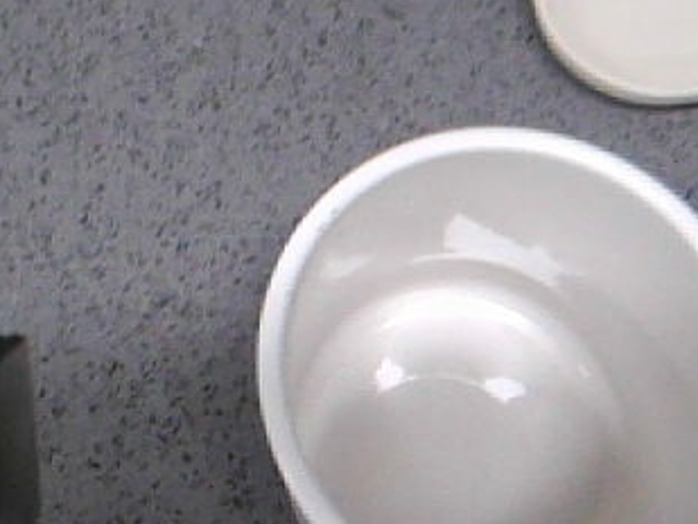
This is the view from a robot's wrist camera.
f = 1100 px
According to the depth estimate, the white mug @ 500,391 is 11.2in from the camera.
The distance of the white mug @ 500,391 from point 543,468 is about 0.8in.
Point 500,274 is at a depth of 10.4in.
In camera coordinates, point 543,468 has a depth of 10.9in.
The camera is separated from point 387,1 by 12.8in.
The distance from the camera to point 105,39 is 12.4in.
